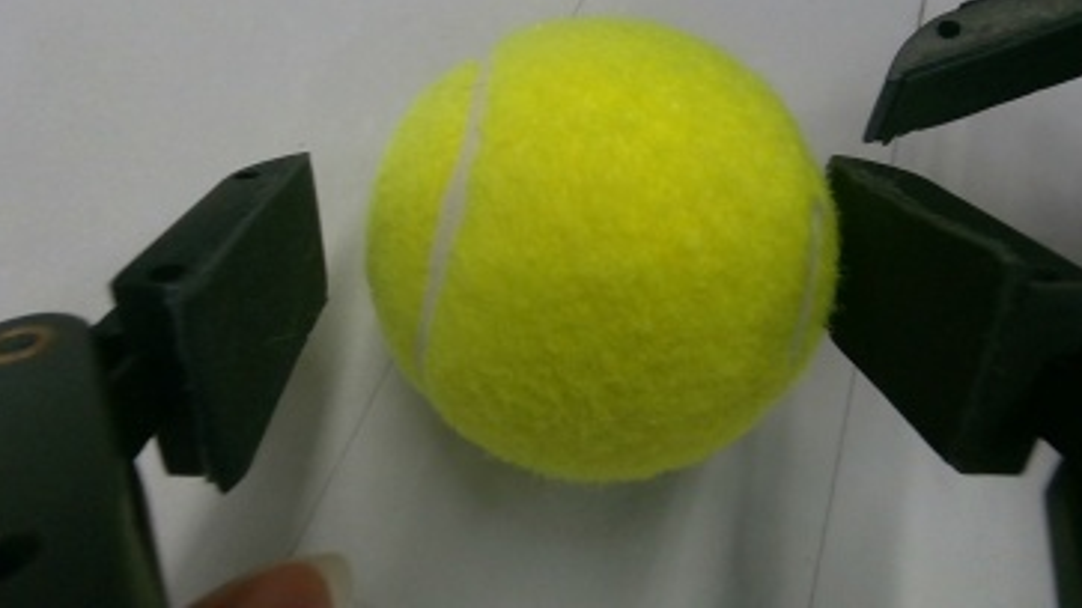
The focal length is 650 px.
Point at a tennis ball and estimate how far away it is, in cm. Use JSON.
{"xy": [603, 242], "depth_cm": 6.8}
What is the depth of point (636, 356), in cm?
7.0
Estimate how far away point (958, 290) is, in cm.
7.1
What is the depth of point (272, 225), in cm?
8.4
